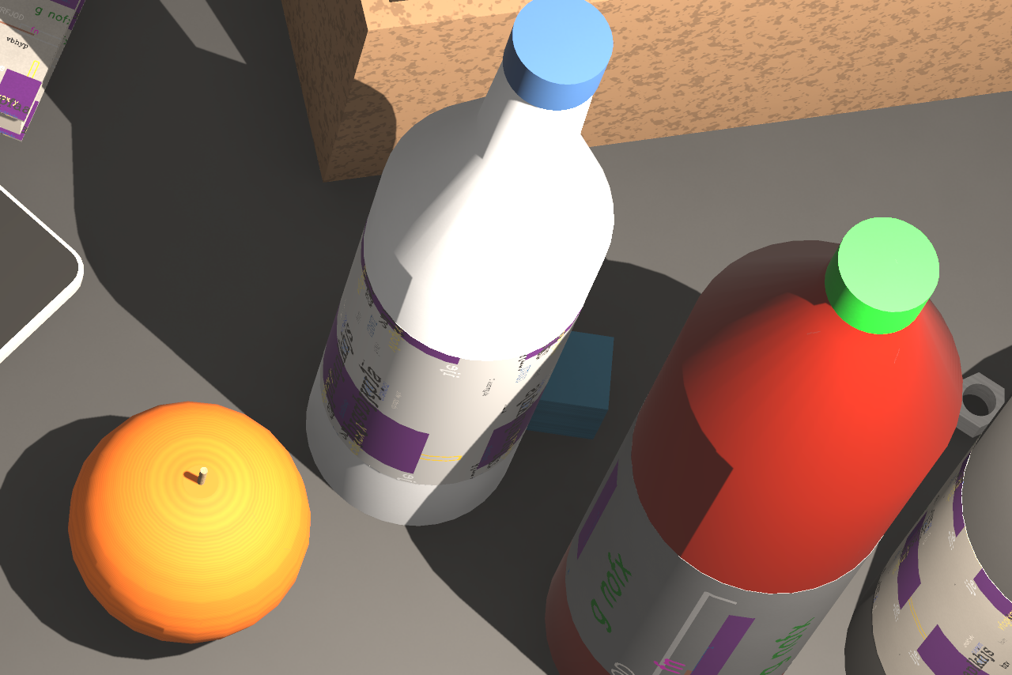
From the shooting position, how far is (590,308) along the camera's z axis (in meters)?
1.480

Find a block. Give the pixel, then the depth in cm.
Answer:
[576, 388], 143.4 cm

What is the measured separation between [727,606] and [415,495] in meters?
0.158

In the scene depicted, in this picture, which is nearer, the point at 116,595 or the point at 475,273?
the point at 475,273

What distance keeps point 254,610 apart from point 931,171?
33.6cm

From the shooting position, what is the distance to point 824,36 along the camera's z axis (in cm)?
146.3

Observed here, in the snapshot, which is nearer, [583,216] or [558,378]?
[583,216]

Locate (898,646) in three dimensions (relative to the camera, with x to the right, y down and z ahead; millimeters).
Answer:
(135, 106, 1379)

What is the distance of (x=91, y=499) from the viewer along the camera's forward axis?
135.3cm

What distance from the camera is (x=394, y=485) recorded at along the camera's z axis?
55.19 inches

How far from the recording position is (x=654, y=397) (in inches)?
49.59

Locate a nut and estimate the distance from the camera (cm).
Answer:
(990,397), 148.7 cm

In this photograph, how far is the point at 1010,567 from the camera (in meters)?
1.276

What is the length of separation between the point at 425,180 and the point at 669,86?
0.240 metres

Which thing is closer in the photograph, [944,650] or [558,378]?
[944,650]

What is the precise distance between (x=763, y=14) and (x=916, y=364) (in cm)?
27.8

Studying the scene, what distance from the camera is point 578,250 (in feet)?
4.140

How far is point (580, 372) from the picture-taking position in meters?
1.437

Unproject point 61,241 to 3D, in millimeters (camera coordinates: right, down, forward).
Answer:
(-160, -35, 1446)
